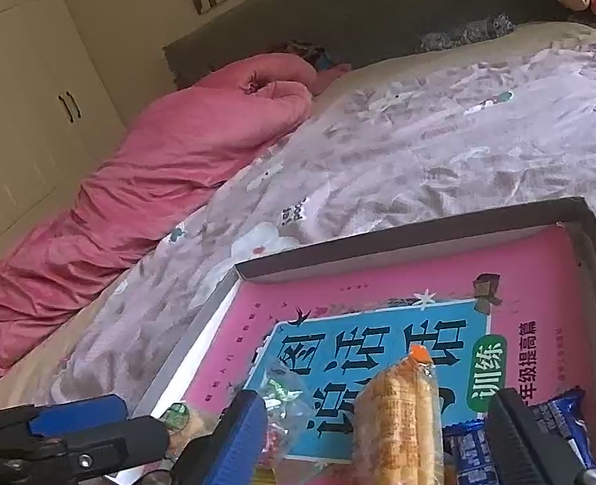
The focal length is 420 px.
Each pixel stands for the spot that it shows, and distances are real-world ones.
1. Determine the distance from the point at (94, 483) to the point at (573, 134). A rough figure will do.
57 centimeters.
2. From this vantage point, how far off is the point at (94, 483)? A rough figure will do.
25 centimeters.
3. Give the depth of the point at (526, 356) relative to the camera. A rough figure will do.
19 centimeters.
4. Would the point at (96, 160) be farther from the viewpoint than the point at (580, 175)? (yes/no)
Yes.
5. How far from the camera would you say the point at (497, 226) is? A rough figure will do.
27 centimeters.
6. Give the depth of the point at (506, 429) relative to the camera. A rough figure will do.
9 centimeters.
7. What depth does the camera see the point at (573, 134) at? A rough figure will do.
39 centimeters.
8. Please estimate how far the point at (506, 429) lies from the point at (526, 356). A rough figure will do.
12 centimeters.
